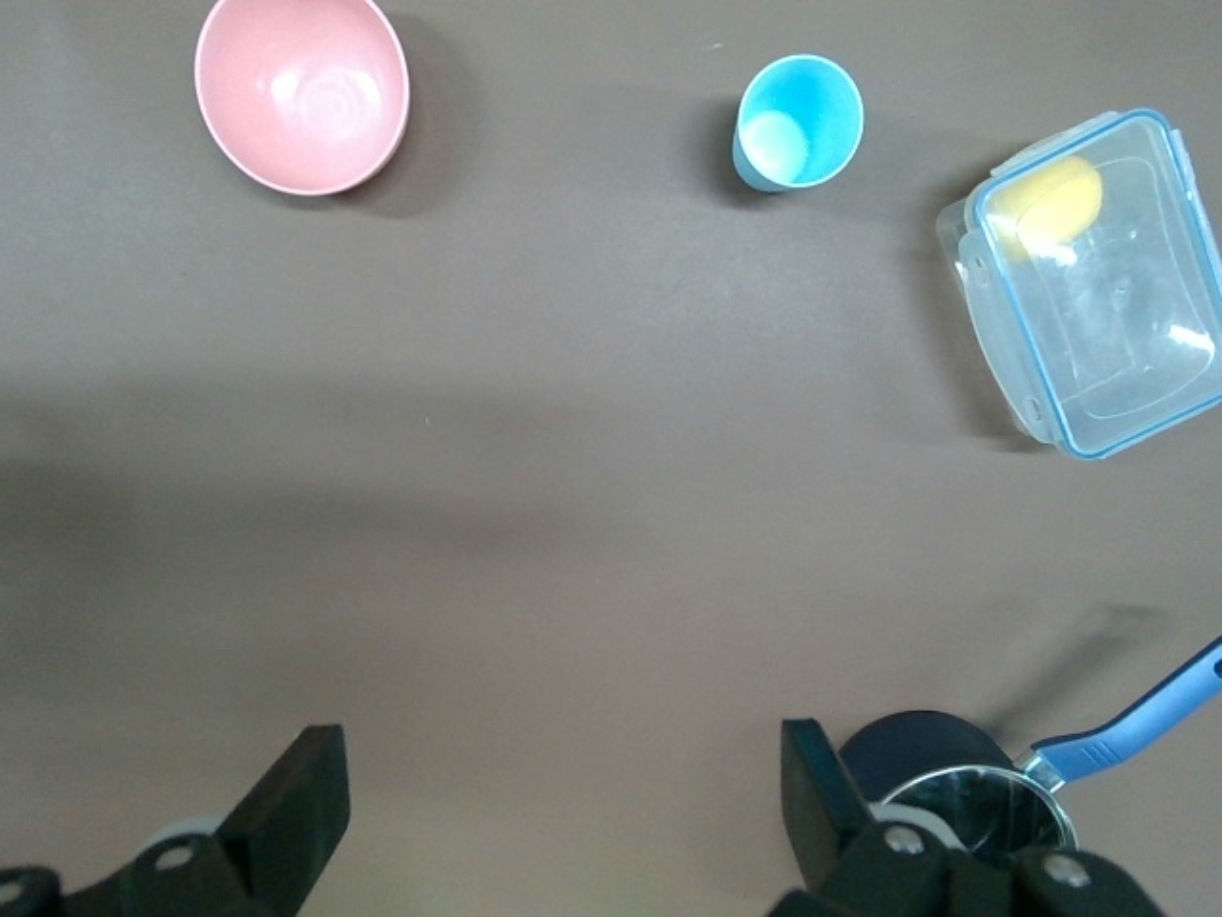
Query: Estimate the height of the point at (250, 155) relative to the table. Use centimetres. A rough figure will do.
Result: 4 cm
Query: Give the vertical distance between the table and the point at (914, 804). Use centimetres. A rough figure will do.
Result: 7 cm
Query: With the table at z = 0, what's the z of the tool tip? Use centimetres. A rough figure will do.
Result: 40 cm
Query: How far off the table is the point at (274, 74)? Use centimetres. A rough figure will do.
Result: 2 cm
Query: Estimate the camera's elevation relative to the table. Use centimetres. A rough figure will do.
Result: 55 cm
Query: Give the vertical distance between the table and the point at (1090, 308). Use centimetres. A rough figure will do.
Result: 7 cm
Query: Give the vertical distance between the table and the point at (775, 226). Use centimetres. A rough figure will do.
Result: 0 cm
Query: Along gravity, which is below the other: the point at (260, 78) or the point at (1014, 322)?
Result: the point at (260, 78)
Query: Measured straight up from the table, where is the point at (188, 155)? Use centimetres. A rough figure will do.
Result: 0 cm
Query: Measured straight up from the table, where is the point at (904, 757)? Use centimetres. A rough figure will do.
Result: 6 cm
